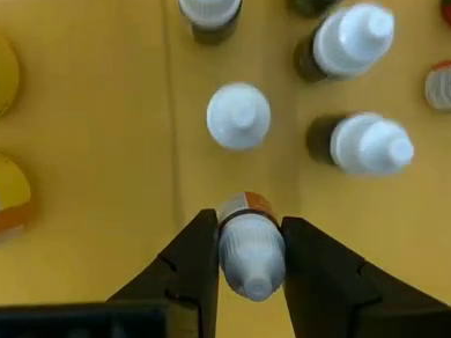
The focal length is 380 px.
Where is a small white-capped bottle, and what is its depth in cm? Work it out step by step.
Position in the image: (335, 54)
Opposite edges: (324, 20), (367, 69)
Size in pixels = √((367 - 324)² + (69 - 20)²) = 65 px
True size ≈ 1.7 cm
Distance from the camera = focal length · true size / size in pixels = 380 · 1.7 / 65 = 9.9 cm
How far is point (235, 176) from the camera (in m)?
0.138
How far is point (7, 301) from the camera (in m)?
0.142
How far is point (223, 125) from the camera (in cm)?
9.5
